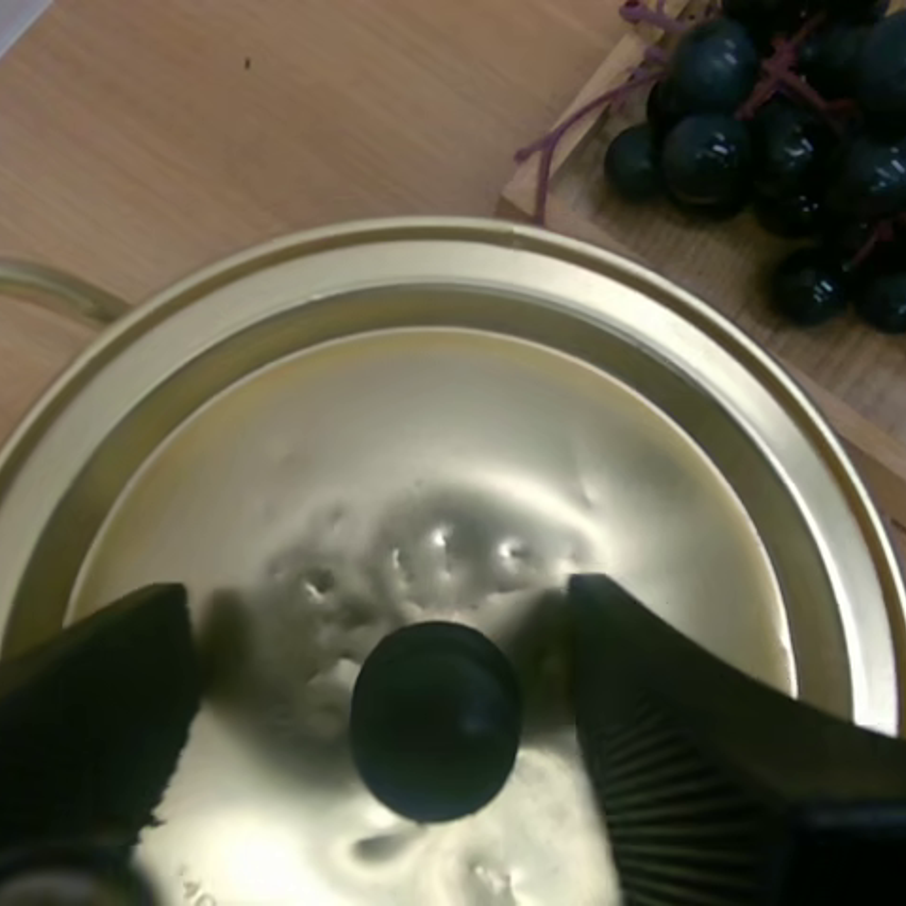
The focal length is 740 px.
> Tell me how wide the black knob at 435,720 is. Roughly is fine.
Somewhere near 1 inch.
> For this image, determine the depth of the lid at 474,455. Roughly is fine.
Maybe 5 inches.
